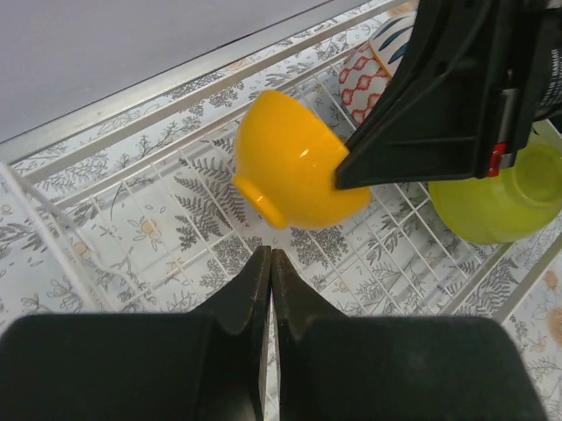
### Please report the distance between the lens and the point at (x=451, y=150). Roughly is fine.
20 cm

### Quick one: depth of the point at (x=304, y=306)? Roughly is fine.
8 cm

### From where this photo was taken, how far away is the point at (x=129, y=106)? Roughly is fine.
34 cm

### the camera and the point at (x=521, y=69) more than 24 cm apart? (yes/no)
No

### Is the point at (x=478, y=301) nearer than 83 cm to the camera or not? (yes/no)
Yes

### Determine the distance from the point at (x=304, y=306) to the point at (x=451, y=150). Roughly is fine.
16 cm

